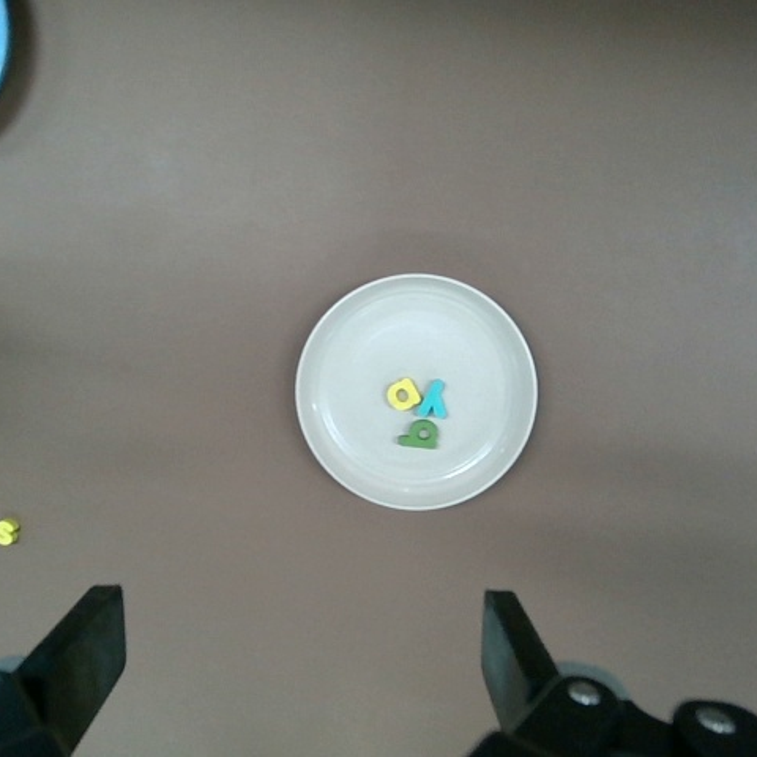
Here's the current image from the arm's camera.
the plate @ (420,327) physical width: 199 millimeters.
